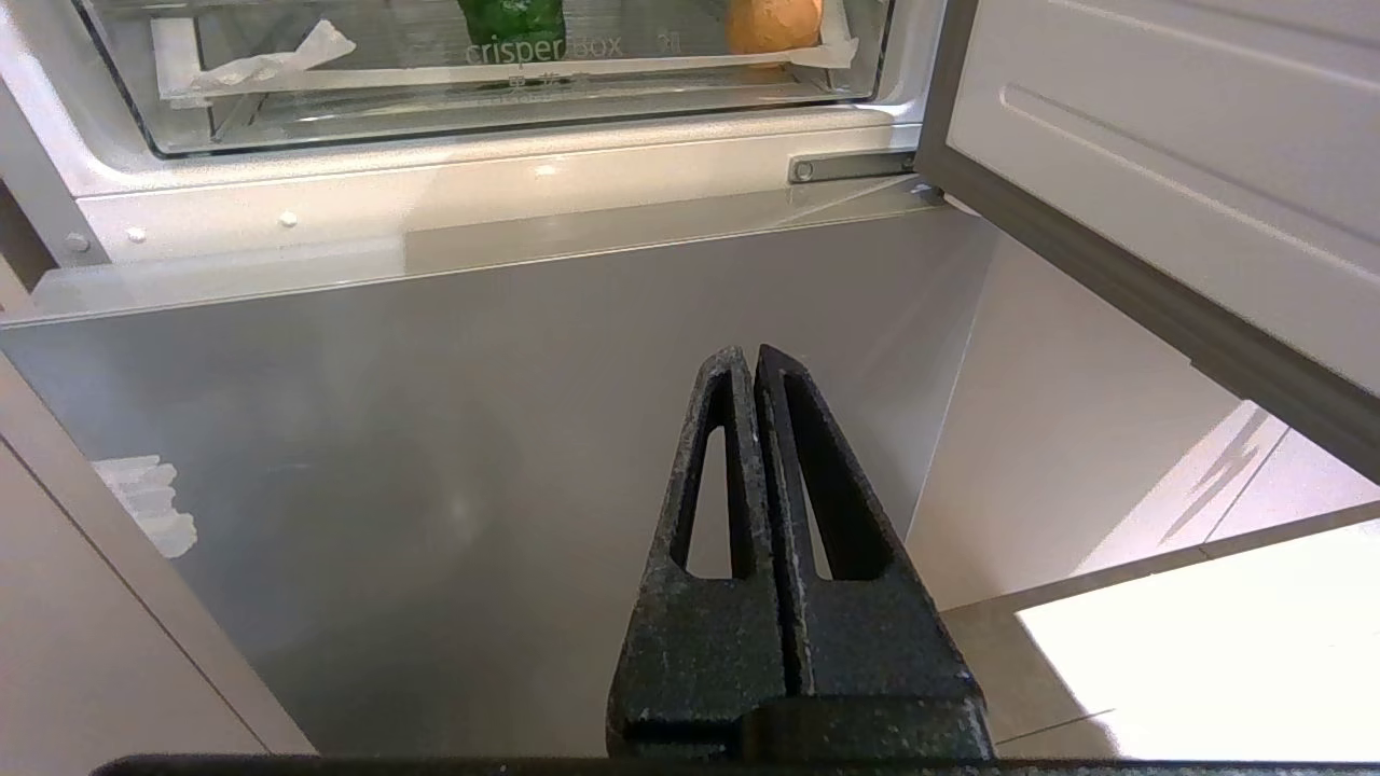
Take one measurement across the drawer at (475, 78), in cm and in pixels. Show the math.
Real size ≈ 44.8 cm
Opposite edges: (115, 78), (881, 78)
Size in pixels = 881 - 115 = 766 px
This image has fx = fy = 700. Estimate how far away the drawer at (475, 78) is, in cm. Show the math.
Distance = focal length · real size / size in pixels = 700 · 44.8 / 766 = 40.9 cm
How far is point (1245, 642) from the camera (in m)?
1.110
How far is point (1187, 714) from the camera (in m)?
1.020
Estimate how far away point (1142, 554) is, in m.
1.069
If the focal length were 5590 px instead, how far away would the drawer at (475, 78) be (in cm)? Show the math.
Distance = focal length · real size / size in pixels = 5590 · 44.8 / 766 = 326.9 cm
